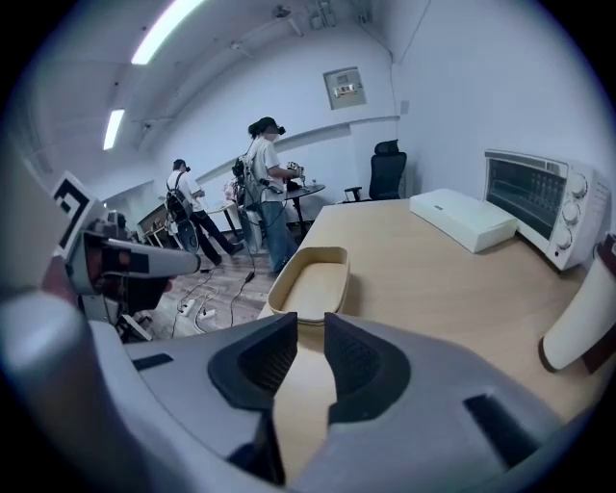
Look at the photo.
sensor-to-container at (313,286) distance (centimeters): 27.0
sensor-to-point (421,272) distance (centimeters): 25.6
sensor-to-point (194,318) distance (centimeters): 117.4
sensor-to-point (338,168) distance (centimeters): 194.5
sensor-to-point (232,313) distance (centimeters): 120.0
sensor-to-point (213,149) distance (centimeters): 216.1
